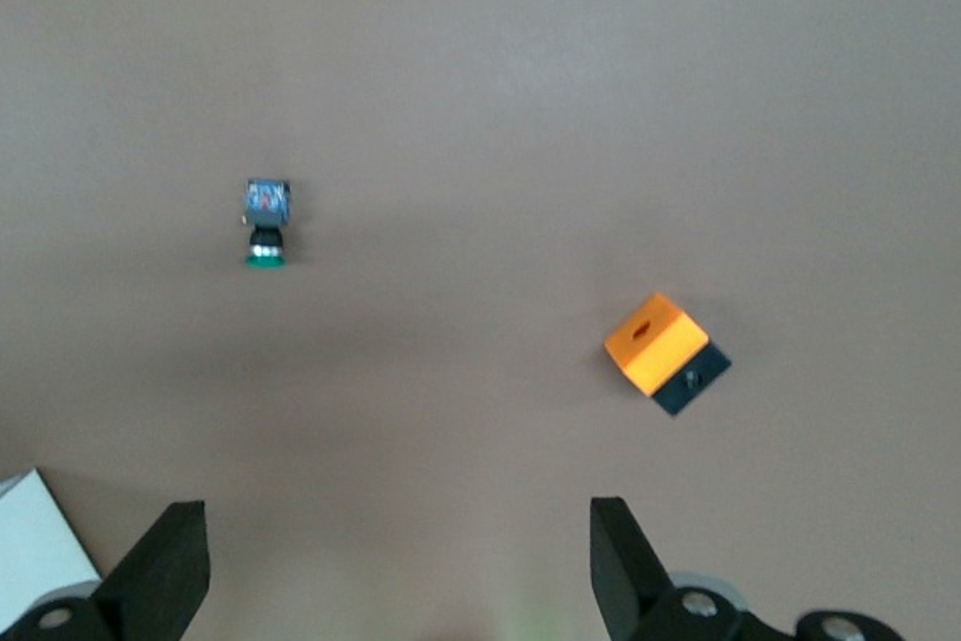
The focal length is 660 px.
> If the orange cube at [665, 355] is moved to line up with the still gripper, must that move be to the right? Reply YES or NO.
NO
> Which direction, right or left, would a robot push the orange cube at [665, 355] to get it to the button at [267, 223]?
Left
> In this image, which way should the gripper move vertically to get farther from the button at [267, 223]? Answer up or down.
Down
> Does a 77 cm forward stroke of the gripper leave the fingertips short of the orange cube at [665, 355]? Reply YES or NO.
NO
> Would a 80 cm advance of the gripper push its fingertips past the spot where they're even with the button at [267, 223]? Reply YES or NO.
YES
